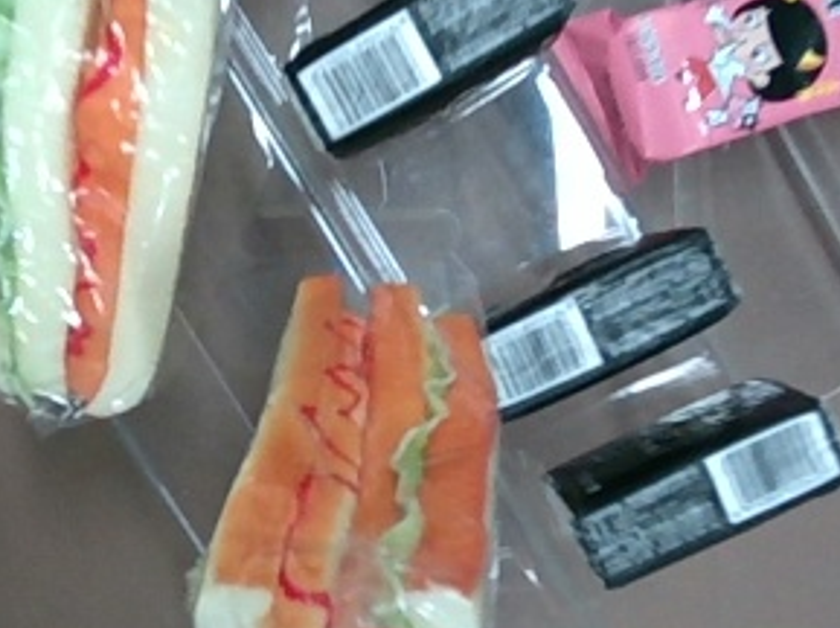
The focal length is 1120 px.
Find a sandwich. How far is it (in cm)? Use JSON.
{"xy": [344, 568], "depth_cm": 19.0}
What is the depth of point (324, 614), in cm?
18.8
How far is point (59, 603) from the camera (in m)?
0.440
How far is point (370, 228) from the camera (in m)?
0.413
